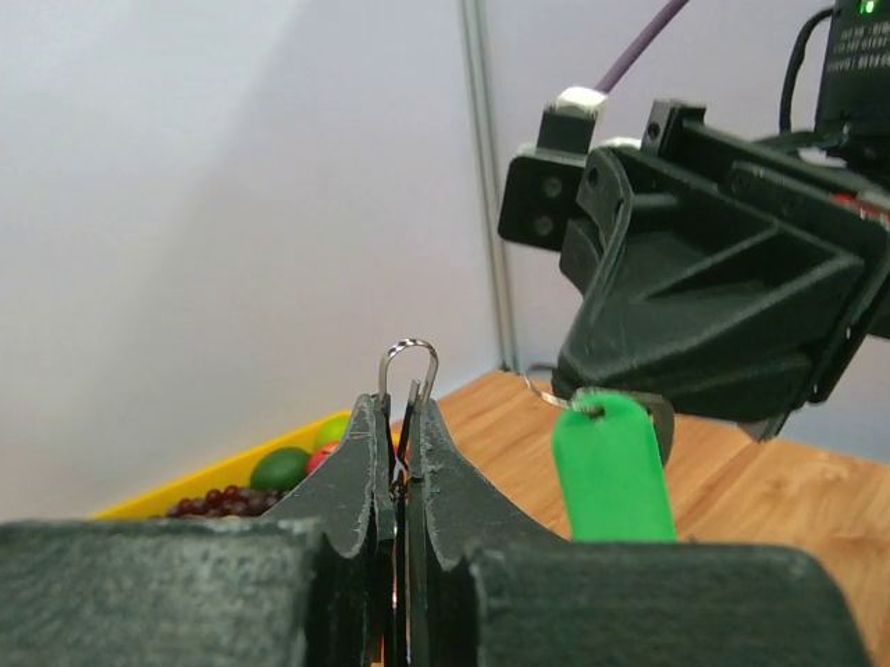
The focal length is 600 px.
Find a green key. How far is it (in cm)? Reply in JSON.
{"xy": [605, 450], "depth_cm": 12.5}
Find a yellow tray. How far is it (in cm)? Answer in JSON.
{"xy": [228, 473], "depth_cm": 77.9}
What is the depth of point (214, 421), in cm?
78.8
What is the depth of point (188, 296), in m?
0.74
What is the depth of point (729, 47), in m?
0.72
